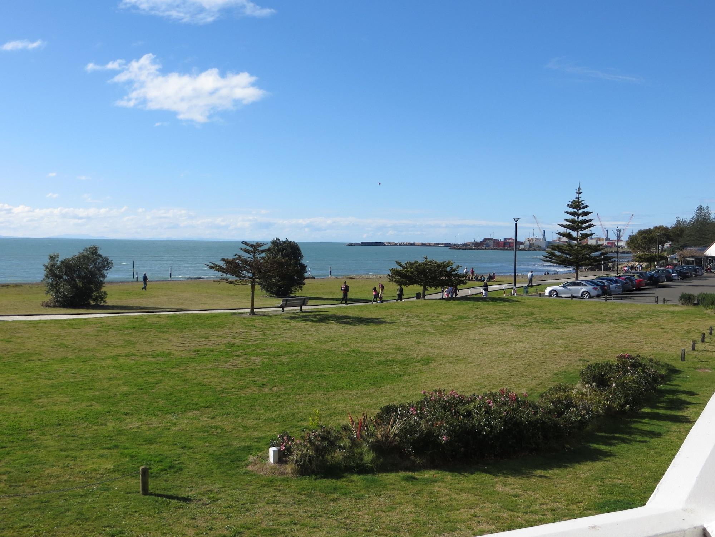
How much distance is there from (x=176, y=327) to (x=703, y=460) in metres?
21.2

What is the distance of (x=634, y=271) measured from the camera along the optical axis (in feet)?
197

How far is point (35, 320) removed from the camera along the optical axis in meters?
23.1

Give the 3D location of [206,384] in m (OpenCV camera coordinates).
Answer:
(-4.21, 3.24, 15.12)

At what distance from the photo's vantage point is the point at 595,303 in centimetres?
3231

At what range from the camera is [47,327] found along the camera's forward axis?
21078 mm

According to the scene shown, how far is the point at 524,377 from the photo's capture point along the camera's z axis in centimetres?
1612

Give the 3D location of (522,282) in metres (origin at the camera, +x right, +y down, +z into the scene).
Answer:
(16.58, 1.46, 54.44)

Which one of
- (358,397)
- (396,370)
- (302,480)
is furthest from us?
(396,370)

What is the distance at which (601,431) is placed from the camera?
1104 centimetres

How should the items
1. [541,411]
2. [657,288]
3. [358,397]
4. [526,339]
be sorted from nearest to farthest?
[541,411]
[358,397]
[526,339]
[657,288]

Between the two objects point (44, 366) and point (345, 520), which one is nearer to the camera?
point (345, 520)

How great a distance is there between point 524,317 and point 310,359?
46.4ft

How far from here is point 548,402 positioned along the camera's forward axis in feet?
36.7

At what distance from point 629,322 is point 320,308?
15.8 metres

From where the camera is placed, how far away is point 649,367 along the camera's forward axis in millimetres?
15000

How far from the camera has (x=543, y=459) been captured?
377 inches

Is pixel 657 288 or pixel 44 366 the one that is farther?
pixel 657 288

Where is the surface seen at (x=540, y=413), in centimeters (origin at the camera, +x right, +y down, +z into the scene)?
(347, 275, 1027)

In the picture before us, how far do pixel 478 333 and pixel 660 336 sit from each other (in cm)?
744

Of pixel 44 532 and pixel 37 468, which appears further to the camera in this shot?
pixel 37 468

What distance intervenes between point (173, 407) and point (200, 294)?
30.7m

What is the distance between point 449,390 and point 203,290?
120 ft
